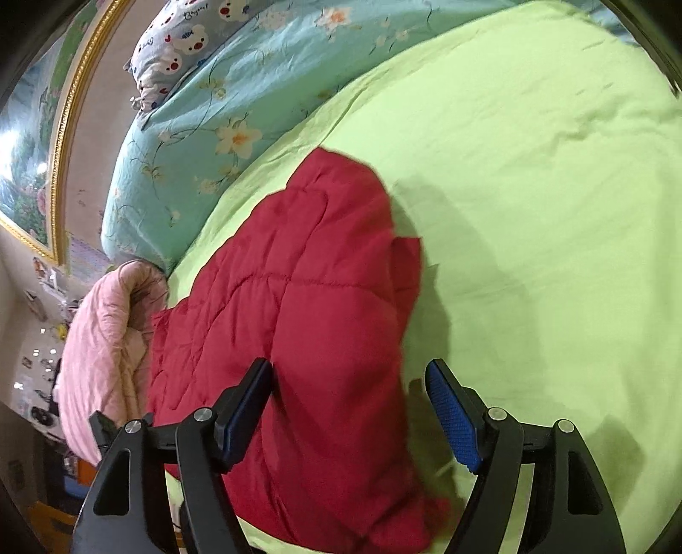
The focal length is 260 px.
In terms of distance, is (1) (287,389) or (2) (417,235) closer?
(1) (287,389)

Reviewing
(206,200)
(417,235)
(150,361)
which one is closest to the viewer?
(417,235)

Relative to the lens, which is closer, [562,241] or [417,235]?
[562,241]

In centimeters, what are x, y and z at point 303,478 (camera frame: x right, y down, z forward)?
(-1.7, 7.7, 8.8)

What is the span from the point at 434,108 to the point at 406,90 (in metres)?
0.104

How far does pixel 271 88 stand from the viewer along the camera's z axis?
1.219 ft

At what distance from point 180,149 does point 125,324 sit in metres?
0.532

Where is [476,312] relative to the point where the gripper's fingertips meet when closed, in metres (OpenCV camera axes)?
(0.078, -0.024, 0.014)

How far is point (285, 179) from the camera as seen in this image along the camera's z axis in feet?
1.529

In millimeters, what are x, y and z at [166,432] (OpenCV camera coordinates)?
(-59, 47, 63)

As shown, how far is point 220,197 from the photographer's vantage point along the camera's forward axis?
570 millimetres

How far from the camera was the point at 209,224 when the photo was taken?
60.0 cm

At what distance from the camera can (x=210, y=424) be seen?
0.219 ft

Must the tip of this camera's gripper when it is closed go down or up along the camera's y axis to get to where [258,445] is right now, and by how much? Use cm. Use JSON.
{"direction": "down", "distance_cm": 4.4}

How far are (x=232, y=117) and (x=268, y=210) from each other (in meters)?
0.393

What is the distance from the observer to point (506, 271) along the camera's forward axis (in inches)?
5.44

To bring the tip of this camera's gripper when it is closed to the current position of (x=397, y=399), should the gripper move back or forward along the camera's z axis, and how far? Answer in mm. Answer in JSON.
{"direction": "back", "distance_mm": 30}

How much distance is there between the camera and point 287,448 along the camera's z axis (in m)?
0.097

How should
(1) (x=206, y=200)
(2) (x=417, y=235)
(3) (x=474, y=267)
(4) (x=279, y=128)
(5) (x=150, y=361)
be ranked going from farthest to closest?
(5) (x=150, y=361) > (1) (x=206, y=200) > (4) (x=279, y=128) > (2) (x=417, y=235) > (3) (x=474, y=267)

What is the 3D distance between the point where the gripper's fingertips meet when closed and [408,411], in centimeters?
5.3

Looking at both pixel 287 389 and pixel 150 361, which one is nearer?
pixel 287 389

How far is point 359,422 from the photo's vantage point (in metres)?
0.090

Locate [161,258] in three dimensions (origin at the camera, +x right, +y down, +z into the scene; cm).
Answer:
(-59.7, -10.9, 69.9)

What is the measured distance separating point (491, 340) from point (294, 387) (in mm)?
107

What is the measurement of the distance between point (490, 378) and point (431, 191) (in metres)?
0.163

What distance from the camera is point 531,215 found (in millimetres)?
136
